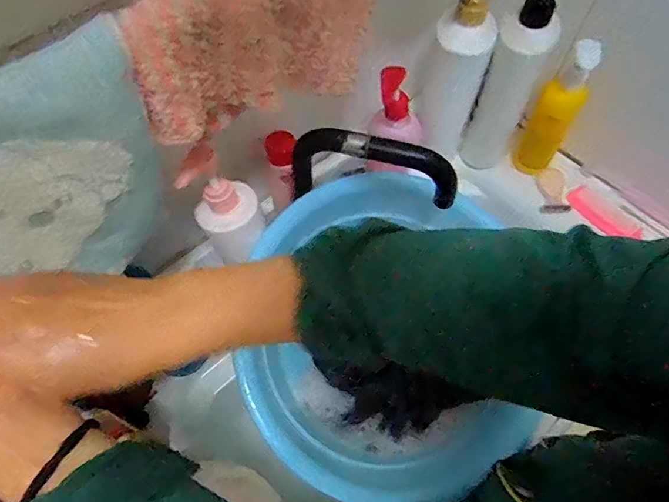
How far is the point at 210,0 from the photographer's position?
286mm

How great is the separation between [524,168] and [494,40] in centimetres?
22.3

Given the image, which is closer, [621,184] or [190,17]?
[190,17]

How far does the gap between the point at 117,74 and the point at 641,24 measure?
2.124 ft

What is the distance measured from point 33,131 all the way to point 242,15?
15.0cm

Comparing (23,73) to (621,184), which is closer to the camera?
(23,73)

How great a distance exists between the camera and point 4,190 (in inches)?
10.14

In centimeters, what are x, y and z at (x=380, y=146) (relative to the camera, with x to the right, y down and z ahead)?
(4.4, -9.9, 43.2)

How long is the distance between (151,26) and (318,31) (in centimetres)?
13.9

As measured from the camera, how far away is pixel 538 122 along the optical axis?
613mm

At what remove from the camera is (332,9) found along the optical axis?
1.174 feet

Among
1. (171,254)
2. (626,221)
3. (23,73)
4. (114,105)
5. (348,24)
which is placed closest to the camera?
(23,73)

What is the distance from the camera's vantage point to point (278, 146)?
0.523 m

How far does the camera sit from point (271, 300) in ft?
0.753

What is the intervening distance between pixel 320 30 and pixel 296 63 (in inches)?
1.22

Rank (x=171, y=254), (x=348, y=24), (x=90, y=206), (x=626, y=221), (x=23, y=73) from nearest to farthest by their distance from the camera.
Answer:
(x=23, y=73), (x=90, y=206), (x=348, y=24), (x=171, y=254), (x=626, y=221)

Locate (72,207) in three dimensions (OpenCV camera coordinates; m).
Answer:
(-0.177, -0.027, 0.293)

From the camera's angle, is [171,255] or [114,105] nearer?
[114,105]

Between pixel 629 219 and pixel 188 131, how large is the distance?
0.620m

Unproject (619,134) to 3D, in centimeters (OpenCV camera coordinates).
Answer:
(39.9, -15.9, 61.9)

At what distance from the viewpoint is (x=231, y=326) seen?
0.223m

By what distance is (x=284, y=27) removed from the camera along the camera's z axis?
34.2cm

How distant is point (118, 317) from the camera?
21.5cm
